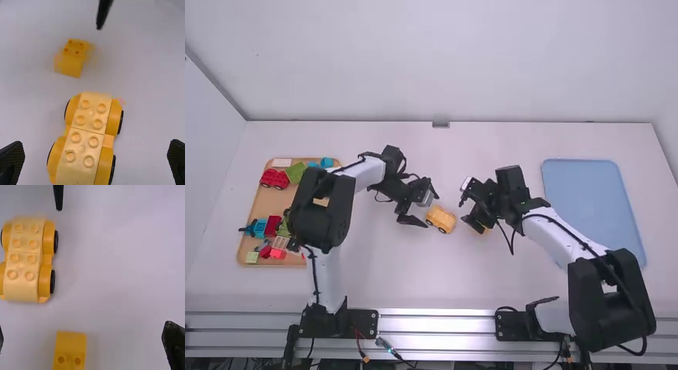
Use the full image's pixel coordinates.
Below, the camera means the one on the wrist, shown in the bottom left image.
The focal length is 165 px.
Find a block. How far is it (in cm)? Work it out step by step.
Position in the image: (69, 349)
Edges: (54, 350), (85, 353)
Size in pixels = sqrt((85 - 54)**2 + (353 - 350)**2) = 31 px
Real size ~ 3.1 cm
Depth = focal length * real size / size in pixels = 165 * 3.1 / 31 = 16.5 cm
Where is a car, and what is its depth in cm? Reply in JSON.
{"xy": [23, 258], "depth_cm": 16.1}
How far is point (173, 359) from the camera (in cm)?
8.4
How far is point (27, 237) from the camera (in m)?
0.17
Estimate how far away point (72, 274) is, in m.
0.20
